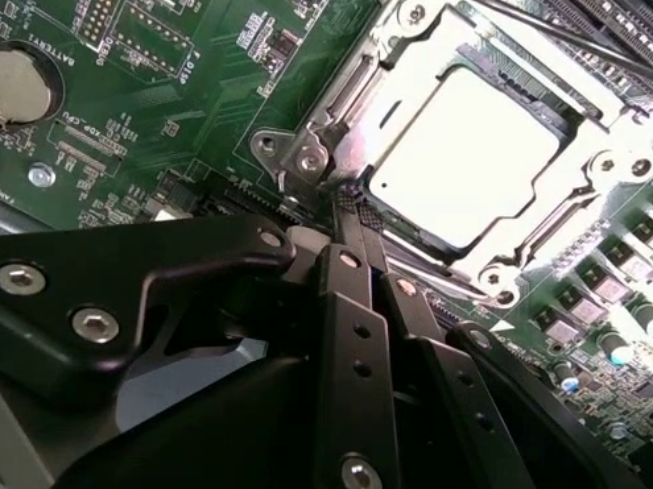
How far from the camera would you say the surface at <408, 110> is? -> 14.0 centimetres
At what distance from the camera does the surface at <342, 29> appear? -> 13.7 centimetres
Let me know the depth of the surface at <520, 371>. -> 11.5 centimetres
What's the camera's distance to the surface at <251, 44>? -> 13.8 centimetres
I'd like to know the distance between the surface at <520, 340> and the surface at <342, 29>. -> 12.2 centimetres
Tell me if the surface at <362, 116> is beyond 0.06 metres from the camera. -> yes
